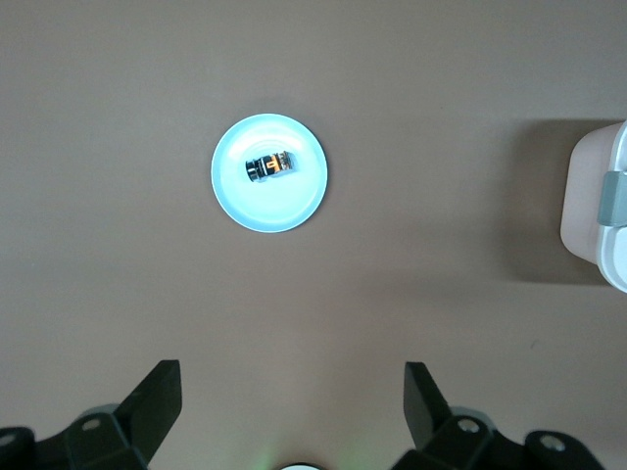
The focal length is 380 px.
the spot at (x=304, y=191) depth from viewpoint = 61.1 centimeters
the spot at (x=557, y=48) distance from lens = 55.6 centimeters
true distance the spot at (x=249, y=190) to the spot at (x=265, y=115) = 12.1 centimeters
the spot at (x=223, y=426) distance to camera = 70.4 centimeters
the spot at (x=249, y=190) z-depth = 61.9 centimeters
